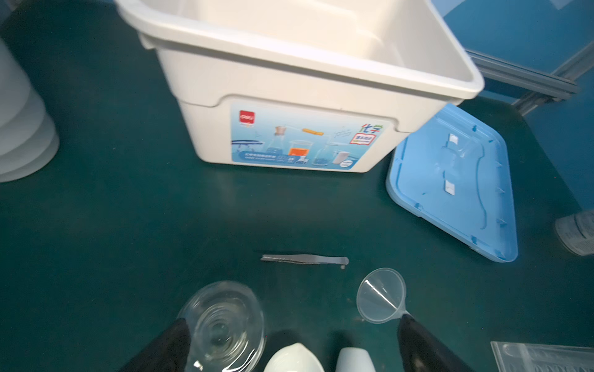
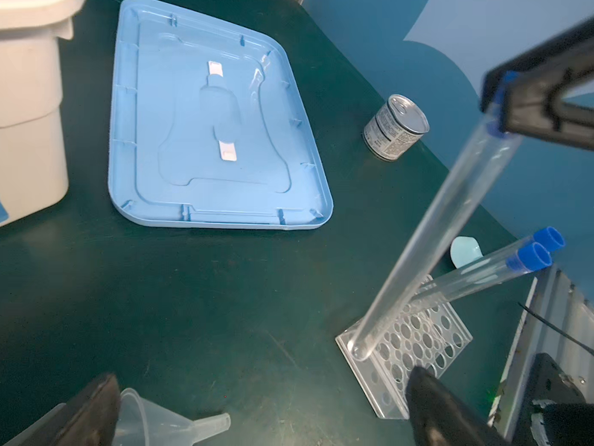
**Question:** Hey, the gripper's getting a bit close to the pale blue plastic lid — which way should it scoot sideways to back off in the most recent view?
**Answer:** Right

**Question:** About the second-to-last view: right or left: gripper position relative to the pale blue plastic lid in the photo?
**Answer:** Left

